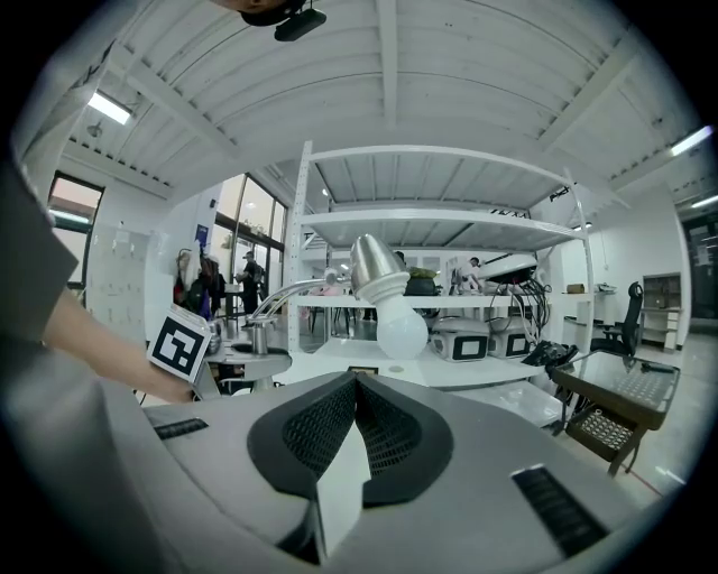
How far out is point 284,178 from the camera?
4430 millimetres

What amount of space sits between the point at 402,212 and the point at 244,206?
5182mm

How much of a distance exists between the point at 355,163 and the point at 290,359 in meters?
1.093

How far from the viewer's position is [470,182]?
973 millimetres

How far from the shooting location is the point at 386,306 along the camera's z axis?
0.485 feet

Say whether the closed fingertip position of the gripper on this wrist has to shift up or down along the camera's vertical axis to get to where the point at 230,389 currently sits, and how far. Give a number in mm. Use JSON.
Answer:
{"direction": "down", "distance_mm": 99}

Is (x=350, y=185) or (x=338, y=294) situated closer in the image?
(x=338, y=294)

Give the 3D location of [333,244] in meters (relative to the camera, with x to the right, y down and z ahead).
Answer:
(-0.205, -0.324, 1.298)

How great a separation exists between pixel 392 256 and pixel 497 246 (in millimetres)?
1467

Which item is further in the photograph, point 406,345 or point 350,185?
point 350,185

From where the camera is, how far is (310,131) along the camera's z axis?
4.646 ft

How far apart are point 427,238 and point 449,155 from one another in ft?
1.777

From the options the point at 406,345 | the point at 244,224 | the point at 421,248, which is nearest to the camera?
the point at 406,345

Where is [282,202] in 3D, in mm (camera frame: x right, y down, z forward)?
(-2789, -3014, 5415)

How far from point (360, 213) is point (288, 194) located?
18.824 ft

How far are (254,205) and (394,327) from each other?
19.405 feet

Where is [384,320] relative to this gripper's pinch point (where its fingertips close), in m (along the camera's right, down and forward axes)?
(0.028, -0.023, 0.039)

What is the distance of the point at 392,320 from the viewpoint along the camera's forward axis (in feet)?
0.463

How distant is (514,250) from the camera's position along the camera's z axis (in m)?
1.179

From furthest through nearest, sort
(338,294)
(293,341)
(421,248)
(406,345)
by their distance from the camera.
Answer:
(421,248), (338,294), (293,341), (406,345)

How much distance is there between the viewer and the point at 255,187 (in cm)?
436.1

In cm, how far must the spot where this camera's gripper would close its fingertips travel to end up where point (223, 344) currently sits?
22.5

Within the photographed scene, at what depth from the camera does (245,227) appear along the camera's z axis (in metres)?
4.158

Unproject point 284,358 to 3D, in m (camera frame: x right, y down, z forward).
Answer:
(-0.113, 0.108, 0.231)

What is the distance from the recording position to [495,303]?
2.182ft

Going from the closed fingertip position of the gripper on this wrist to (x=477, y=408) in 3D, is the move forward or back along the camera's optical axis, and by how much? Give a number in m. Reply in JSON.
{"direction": "back", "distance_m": 0.050}
